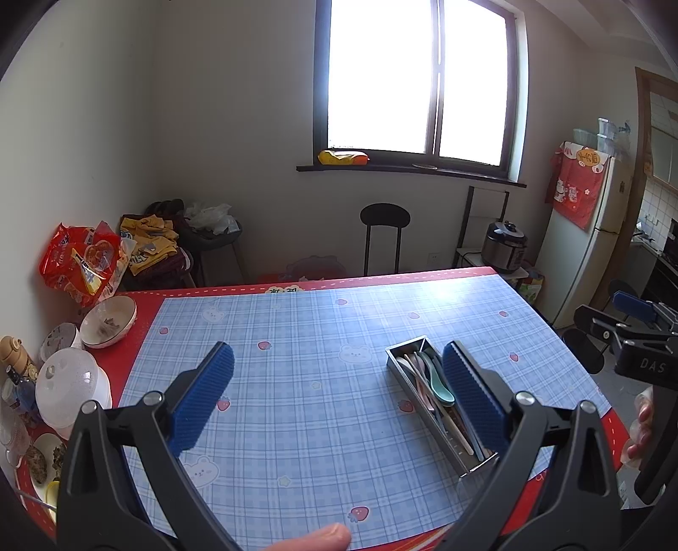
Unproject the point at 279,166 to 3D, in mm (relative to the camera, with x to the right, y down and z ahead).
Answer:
(-293, -526, 1201)

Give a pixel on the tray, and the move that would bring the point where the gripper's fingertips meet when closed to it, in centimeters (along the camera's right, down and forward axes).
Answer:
(396,360), offset (10.8, 13.0, 33.1)

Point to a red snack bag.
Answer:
(81,263)

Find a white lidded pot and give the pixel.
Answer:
(70, 386)

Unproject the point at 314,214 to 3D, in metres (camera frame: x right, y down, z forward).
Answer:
(-0.128, -0.308, 1.353)

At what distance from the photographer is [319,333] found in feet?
1.840

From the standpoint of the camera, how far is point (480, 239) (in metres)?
1.646

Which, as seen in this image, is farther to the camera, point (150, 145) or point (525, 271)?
point (525, 271)

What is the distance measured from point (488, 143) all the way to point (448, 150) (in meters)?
0.363

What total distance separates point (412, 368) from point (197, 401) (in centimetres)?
42.7

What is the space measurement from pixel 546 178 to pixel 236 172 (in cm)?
215.1

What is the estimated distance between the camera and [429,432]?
35.8 cm

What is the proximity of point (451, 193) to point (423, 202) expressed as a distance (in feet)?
0.669

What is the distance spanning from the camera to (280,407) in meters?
0.401

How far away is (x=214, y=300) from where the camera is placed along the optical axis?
64.0 centimetres

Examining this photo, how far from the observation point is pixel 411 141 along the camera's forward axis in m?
1.370

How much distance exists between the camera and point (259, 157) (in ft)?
3.797

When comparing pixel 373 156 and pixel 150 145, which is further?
pixel 373 156

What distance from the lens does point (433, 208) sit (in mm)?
1466

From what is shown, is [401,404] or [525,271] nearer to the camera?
[401,404]
